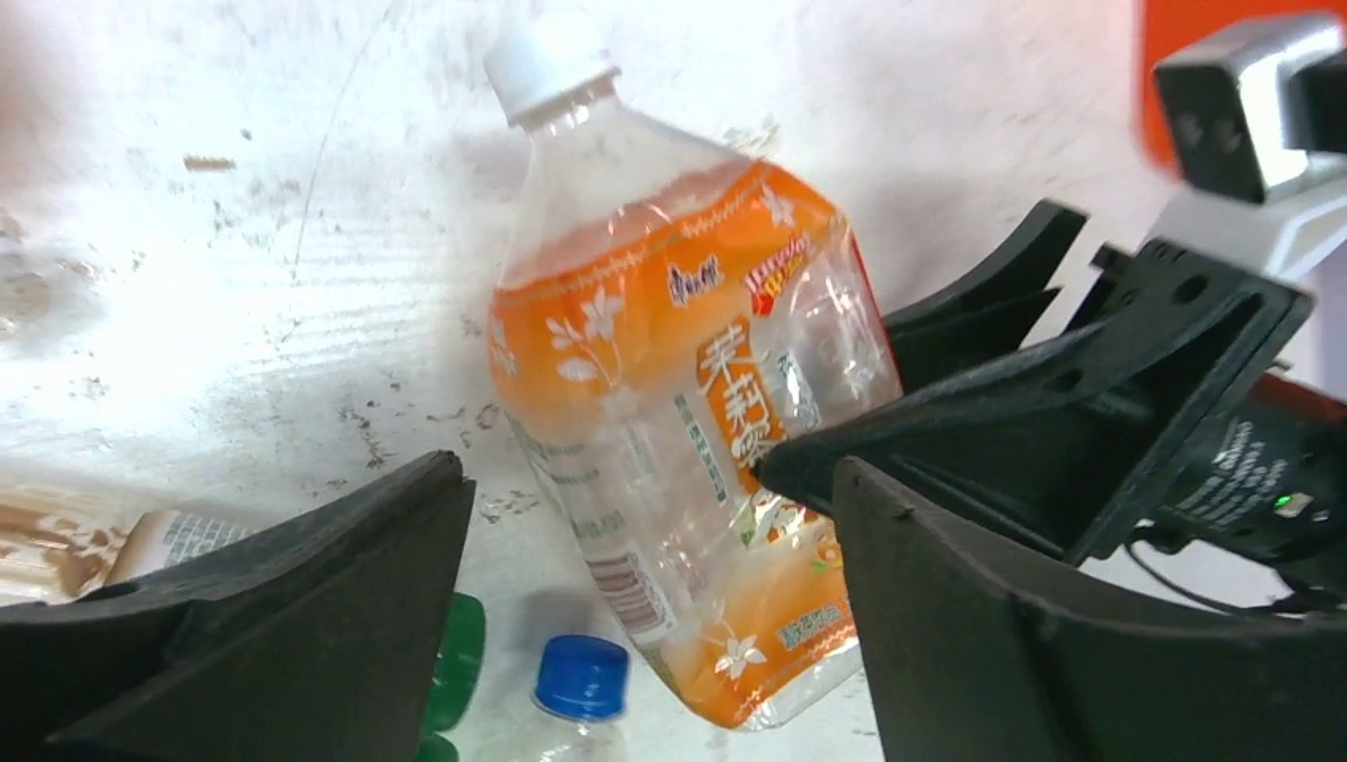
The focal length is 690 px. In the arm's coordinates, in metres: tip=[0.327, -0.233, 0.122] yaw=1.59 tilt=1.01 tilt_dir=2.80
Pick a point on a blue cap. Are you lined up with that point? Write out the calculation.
Blue cap: at (586, 662)
Going straight down, the gripper lands at: (590, 457)
Error right in the image ≈ 0.017 m
Error up in the image ≈ -0.069 m
Image right, in the arm's axes = (cos(yaw), sin(yaw)) = (cos(1.59), sin(1.59)) = (-0.019, 1.000)
Image up, in the arm's axes = (-sin(yaw), cos(yaw)) = (-1.000, -0.019)
Move = error right × image right + error up × image up = 0.017 × (-0.019, 1.000) + (-0.069) × (-1.000, -0.019) = (0.069, 0.018) m
New position = tip + move = (0.327, -0.233) + (0.069, 0.018) = (0.396, -0.215) m
Length of the move = √(0.069² + 0.018²) = 0.071 m
Lined up (within 0.02 m)? 0.071 ≥ 0.02, so no
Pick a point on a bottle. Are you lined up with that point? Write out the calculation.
Bottle: at (690, 345)
Going straight down, the gripper lands at: (590, 457)
Error right in the image ≈ 0.022 m
Error up in the image ≈ 0.030 m
Image right, in the arm's axes = (cos(yaw), sin(yaw)) = (cos(1.59), sin(1.59)) = (-0.019, 1.000)
Image up, in the arm's axes = (-sin(yaw), cos(yaw)) = (-1.000, -0.019)
Move = error right × image right + error up × image up = 0.022 × (-0.019, 1.000) + 0.030 × (-1.000, -0.019) = (-0.030, 0.021) m
New position = tip + move = (0.327, -0.233) + (-0.030, 0.021) = (0.297, -0.212) m
Length of the move = √((-0.030)² + 0.021²) = 0.037 m
Lined up (within 0.02 m)? 0.037 ≥ 0.02, so no
